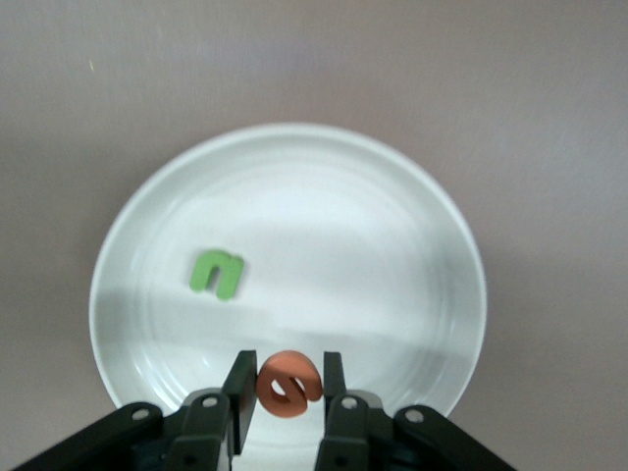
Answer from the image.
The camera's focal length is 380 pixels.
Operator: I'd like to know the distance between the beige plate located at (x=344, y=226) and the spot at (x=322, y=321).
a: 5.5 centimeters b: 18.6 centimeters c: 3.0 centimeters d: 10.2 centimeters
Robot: a
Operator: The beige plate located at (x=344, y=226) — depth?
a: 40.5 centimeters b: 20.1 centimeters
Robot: b
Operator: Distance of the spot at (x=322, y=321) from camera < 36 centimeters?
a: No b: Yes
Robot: b
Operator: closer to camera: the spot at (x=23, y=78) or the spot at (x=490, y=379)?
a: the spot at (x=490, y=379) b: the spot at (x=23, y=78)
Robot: b
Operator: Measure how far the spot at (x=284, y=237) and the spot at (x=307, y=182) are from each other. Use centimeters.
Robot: 3.2 centimeters
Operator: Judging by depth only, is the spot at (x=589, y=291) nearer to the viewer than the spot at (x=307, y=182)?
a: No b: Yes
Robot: a
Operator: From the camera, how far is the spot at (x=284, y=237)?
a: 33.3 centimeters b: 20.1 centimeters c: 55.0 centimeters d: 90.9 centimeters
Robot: b
